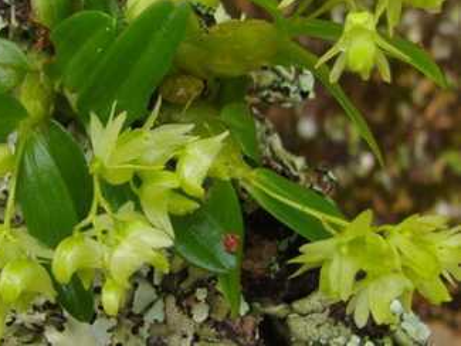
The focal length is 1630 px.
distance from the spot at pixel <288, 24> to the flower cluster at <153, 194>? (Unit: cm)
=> The estimated distance from the flower cluster at <153, 194> to the spot at pixel <288, 24> is 4.0 centimetres.
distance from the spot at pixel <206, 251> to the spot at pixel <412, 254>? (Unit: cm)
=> The estimated distance from the spot at pixel <412, 254> to the spot at pixel <206, 251> is 3.6 centimetres.
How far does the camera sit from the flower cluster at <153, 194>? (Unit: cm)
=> The camera is separated from the flower cluster at <153, 194> by 26.4 centimetres.
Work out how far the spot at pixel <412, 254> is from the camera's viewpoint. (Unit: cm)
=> From the lens, the spot at pixel <412, 254> is about 26.5 centimetres away.
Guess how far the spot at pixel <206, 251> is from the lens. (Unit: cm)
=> The spot at pixel <206, 251> sits 27.9 centimetres from the camera.
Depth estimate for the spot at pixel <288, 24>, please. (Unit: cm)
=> From the lens, the spot at pixel <288, 24> is about 28.0 centimetres away.
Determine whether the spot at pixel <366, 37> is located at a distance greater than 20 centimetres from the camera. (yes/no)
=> yes
